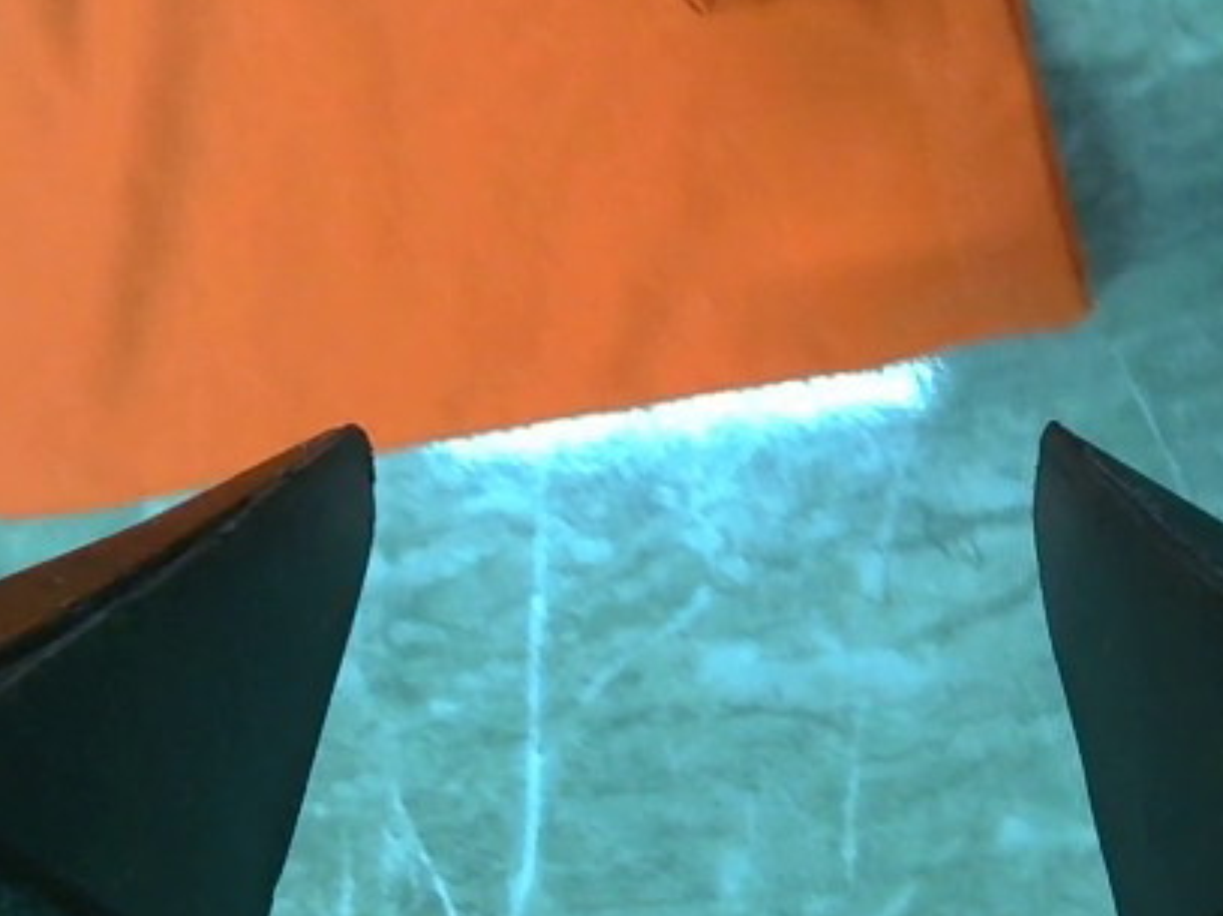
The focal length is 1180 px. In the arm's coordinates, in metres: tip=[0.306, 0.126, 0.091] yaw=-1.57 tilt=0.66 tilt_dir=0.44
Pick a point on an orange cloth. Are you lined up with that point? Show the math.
Orange cloth: at (311, 13)
Going straight down, the gripper lands at: (848, 298)
Error right in the image ≈ -0.112 m
Error up in the image ≈ 0.051 m
Image right, in the arm's axes = (cos(yaw), sin(yaw)) = (cos(-1.57), sin(-1.57)) = (0.001, -1.000)
Image up, in the arm's axes = (-sin(yaw), cos(yaw)) = (1.000, 0.001)
Move = error right × image right + error up × image up = -0.112 × (0.001, -1.000) + 0.051 × (1.000, 0.001) = (0.051, 0.112) m
New position = tip + move = (0.306, 0.126) + (0.051, 0.112) = (0.357, 0.238) m
Distance to move = √(0.051² + 0.112²) = 0.123 m
Lined up (within 0.02 m)? 0.123 ≥ 0.02, so no
